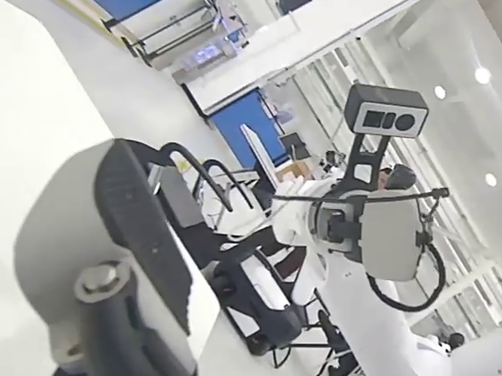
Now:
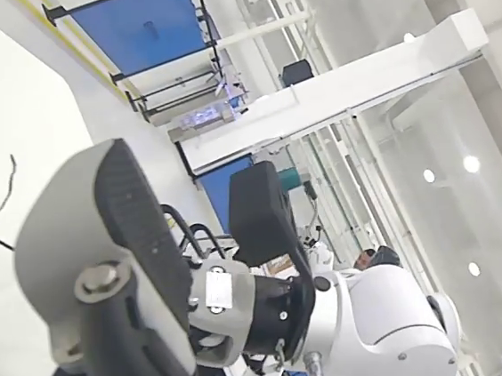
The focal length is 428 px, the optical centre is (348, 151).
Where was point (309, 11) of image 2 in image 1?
out of view
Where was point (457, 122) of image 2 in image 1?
[465, 33]
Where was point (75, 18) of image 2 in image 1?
out of view
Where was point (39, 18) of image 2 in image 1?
out of view
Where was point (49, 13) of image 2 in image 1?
out of view
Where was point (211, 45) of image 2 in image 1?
out of view
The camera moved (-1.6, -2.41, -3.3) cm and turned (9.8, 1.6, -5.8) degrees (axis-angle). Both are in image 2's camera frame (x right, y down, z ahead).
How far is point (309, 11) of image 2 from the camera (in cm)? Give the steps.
In image 1: out of view, so can't triangulate
Estimated depth: about 613.3 cm
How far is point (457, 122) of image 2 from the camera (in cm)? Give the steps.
In image 1: (465, 33)
Lens distortion: small
With the camera's turn undone = (465, 33) rotated by (-9.8, -1.6, 5.8) degrees = (456, 121)
Shift in x = 456 - 457 = -1 px, too small to triangulate
Estimated depth: about 554.8 cm
